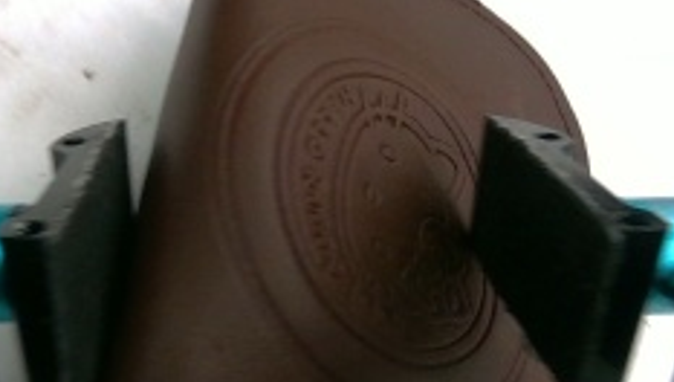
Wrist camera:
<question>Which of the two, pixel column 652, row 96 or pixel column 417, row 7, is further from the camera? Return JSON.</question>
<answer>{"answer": "pixel column 652, row 96"}</answer>
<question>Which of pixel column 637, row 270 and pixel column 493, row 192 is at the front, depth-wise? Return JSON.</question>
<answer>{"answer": "pixel column 637, row 270"}</answer>
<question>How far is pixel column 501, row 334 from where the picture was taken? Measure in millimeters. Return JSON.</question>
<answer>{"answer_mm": 111}</answer>
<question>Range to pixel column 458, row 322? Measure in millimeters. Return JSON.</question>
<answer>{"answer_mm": 106}</answer>
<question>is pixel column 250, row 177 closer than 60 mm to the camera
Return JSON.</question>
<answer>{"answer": false}</answer>
